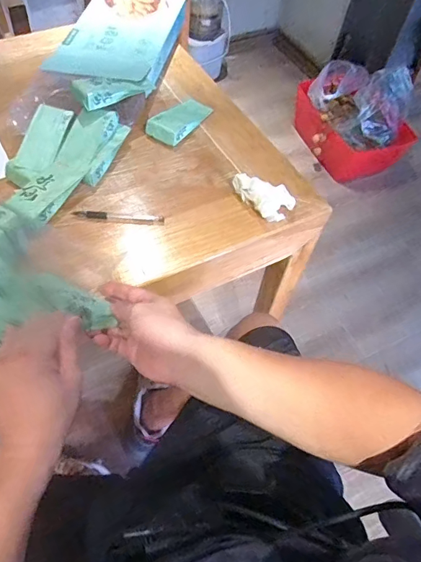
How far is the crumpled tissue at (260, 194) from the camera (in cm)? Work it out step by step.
Opposite edges: (234, 176), (284, 218)
Actual span ≈ 10.0 cm
Span in the image = √((284 - 234)² + (218 - 176)²) = 65 px
Focal length ≈ 430 px
Depth = focal length × actual span / span in the image = 430 × 10.0 / 65 = 66.2 cm
